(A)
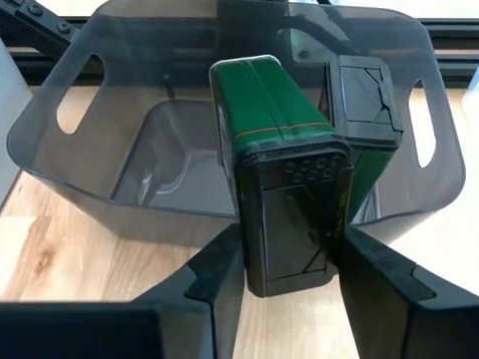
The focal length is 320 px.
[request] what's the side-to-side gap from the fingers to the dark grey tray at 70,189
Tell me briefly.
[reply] From here, 3.7 inches to the left.
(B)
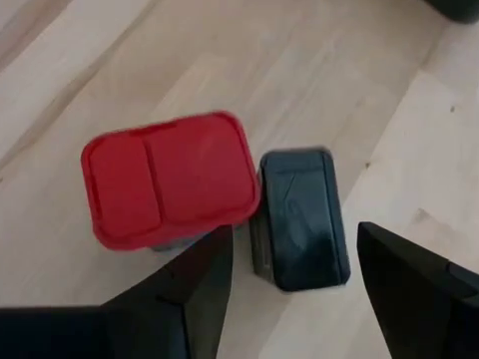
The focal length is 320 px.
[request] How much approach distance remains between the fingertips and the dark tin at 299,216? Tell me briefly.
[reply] 0.8 inches.
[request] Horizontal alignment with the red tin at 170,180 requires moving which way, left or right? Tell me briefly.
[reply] Left!
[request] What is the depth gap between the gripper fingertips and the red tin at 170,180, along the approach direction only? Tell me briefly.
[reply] 0.9 inches along the approach axis.
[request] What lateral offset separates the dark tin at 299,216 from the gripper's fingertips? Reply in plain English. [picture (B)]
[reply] Roughly 0.2 inches to the right for the dark tin at 299,216.
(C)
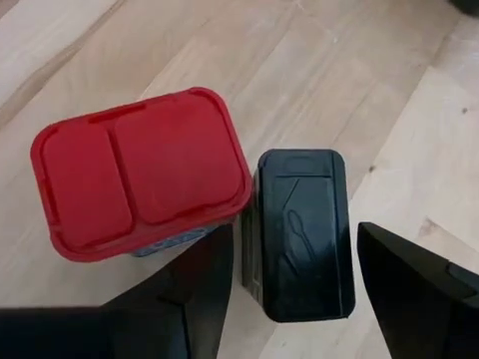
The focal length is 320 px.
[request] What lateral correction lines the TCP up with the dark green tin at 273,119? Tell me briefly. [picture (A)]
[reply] Something like 0.3 inches to the left.
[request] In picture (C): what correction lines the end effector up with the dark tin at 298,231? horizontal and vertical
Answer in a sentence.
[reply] I'd say 0.1 inches to the right and 0.1 inches up.
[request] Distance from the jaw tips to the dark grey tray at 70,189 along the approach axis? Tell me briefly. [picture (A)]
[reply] 1.4 inches.
